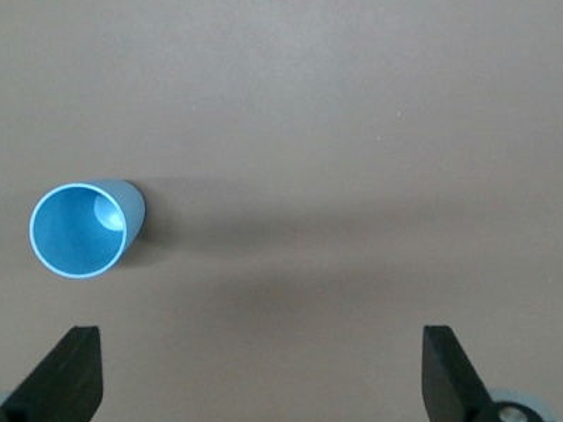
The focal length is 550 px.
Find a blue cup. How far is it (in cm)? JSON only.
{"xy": [86, 222], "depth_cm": 51.7}
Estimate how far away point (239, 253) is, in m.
0.555
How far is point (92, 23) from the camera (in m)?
0.534
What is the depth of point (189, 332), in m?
0.561
